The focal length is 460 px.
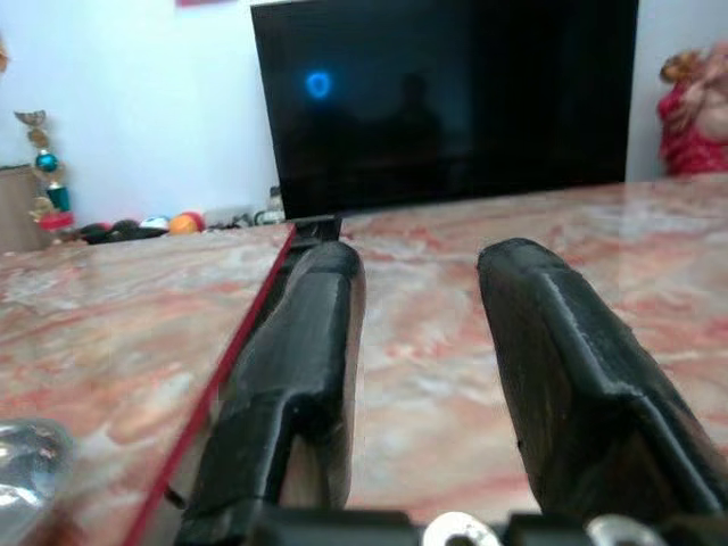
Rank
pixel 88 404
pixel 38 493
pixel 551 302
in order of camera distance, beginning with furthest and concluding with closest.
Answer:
pixel 88 404, pixel 38 493, pixel 551 302

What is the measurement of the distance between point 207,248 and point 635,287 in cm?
75.0

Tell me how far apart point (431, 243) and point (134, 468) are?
21.08 inches

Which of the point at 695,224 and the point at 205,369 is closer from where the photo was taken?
the point at 205,369

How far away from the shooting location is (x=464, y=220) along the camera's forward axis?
85.9 centimetres

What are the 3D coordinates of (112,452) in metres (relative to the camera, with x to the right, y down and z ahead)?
(-0.183, 0.133, 0.328)

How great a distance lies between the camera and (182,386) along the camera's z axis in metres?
0.407

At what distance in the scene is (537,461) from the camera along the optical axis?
0.074 meters

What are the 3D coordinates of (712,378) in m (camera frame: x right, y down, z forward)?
(0.251, 0.079, 0.324)

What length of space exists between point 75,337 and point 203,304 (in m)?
0.149

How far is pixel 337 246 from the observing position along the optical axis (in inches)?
3.77

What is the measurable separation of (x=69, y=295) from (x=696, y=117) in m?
1.364

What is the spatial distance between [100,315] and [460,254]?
0.503 meters

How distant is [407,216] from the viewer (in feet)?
3.018

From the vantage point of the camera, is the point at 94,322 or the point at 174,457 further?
the point at 94,322

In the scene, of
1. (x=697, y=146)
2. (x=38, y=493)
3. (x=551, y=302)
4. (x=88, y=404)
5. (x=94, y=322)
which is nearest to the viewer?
(x=551, y=302)

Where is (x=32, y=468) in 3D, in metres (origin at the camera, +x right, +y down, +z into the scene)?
(-0.198, 0.119, 0.269)

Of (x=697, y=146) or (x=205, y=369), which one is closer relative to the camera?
(x=205, y=369)

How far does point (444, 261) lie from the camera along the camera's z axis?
0.648 m

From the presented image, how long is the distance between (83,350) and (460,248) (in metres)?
0.515

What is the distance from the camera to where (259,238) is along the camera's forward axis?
3.067 feet

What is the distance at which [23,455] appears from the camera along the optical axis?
0.271 meters

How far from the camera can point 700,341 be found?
37.0 centimetres
